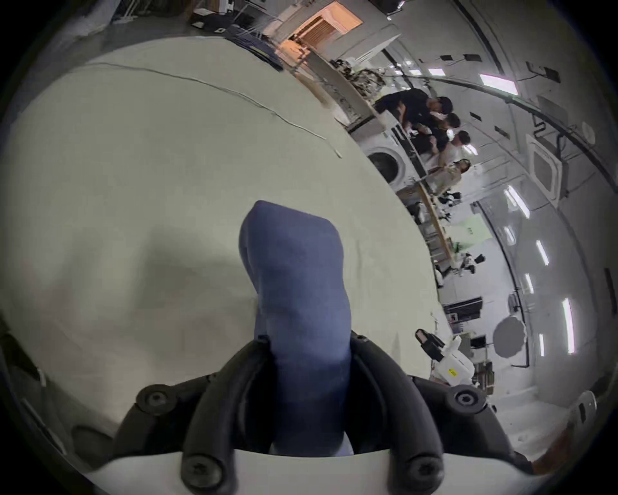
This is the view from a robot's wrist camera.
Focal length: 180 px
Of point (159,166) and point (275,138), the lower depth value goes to point (159,166).
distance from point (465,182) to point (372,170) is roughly 268.1 inches
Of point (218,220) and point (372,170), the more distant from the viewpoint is point (372,170).
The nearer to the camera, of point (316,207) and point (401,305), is point (316,207).
